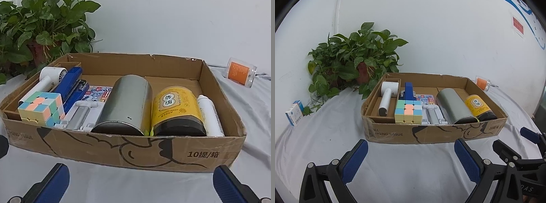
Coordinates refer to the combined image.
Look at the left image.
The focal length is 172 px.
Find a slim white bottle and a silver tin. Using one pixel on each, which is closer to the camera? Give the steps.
Slim white bottle: at (207, 113), depth ≈ 29.6 cm
Silver tin: at (124, 105), depth ≈ 26.1 cm
Comparison: 26.1 < 29.6
Closer to the camera: silver tin
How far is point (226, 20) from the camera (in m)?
0.574
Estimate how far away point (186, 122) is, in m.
0.226
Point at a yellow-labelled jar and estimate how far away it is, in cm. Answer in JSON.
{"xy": [177, 108], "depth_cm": 24.7}
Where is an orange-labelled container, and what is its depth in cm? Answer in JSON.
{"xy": [241, 72], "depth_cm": 53.4}
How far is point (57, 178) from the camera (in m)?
0.086
